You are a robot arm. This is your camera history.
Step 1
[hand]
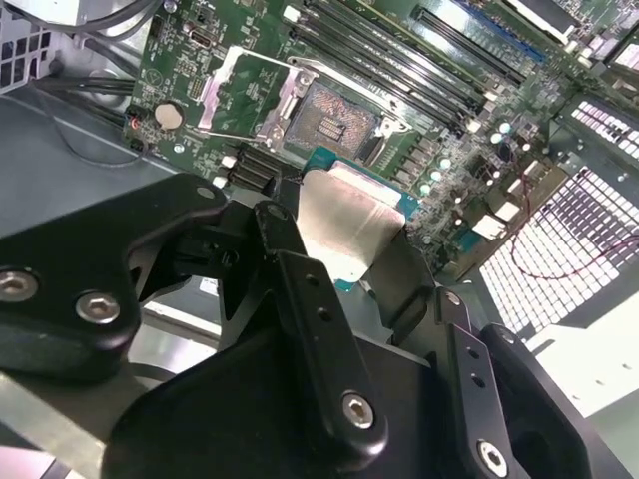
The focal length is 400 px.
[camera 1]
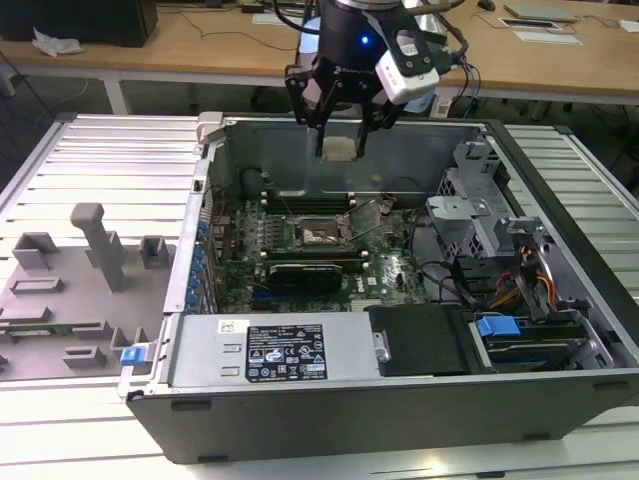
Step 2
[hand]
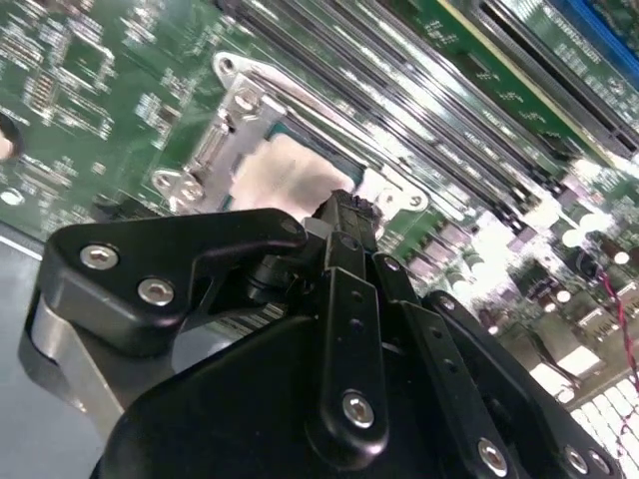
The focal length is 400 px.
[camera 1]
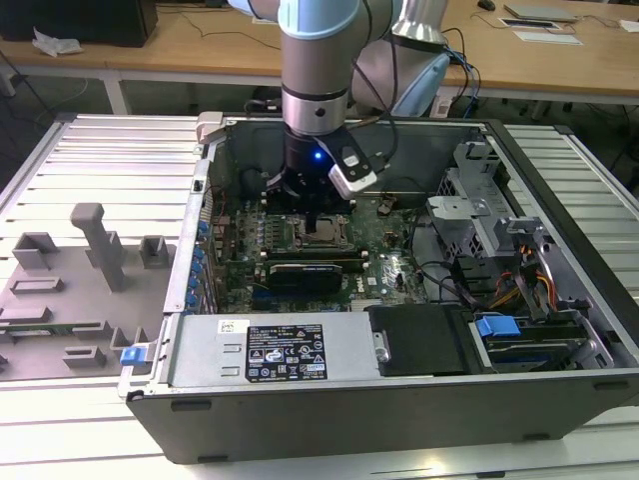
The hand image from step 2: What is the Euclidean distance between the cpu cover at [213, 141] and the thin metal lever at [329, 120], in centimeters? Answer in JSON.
{"answer_cm": 4.6}
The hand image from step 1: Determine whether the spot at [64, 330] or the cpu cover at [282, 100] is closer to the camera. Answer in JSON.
{"answer": "spot at [64, 330]"}
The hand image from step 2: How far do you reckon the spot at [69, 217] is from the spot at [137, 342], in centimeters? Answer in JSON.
{"answer_cm": 14.2}
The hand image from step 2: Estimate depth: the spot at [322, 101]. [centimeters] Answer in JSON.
{"answer_cm": 15.2}
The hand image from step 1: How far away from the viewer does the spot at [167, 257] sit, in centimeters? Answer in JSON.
{"answer_cm": 9.7}
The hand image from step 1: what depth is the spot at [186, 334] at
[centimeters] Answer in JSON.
{"answer_cm": 22.3}
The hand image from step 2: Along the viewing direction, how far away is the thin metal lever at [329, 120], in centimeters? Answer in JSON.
{"answer_cm": 15.4}
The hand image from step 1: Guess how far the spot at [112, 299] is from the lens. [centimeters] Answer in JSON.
{"answer_cm": 6.2}
